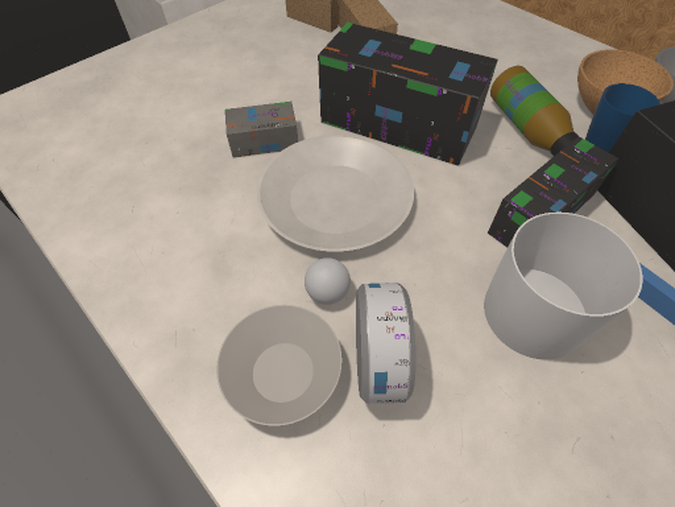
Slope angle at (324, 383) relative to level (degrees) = 49
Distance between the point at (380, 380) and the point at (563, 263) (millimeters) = 205
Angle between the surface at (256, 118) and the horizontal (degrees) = 0
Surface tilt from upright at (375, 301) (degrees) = 74
